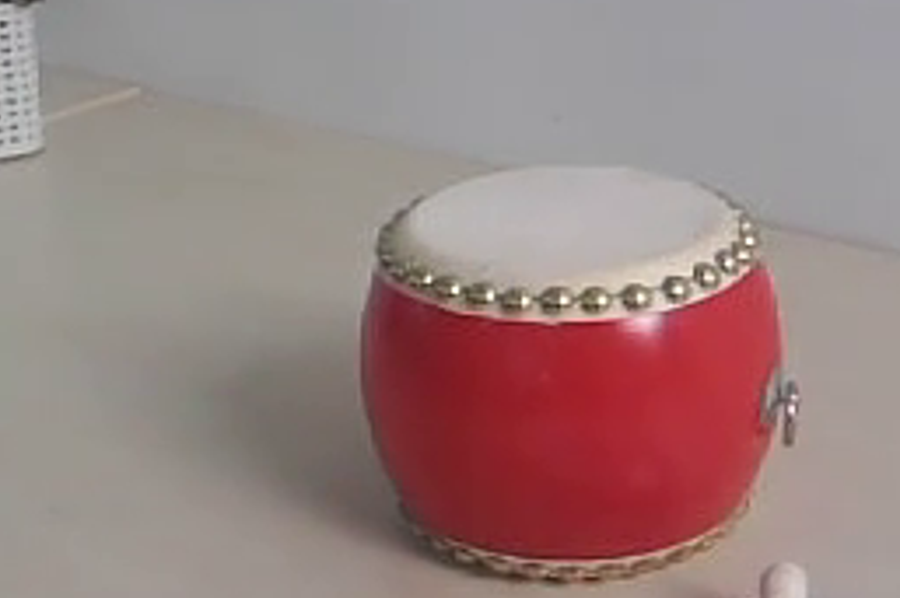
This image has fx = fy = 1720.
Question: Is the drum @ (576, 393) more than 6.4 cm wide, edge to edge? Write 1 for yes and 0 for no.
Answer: 1

